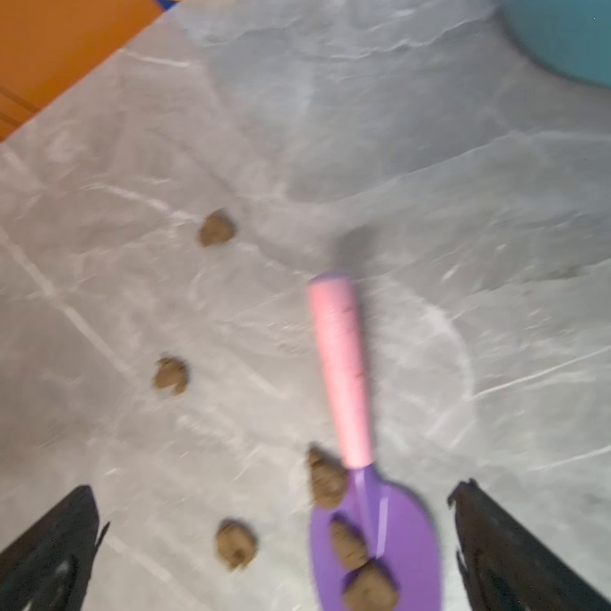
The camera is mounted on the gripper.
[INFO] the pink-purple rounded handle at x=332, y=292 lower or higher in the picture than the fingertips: higher
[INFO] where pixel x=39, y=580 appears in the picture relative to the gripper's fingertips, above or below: below
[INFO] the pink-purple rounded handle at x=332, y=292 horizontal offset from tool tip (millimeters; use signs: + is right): 29
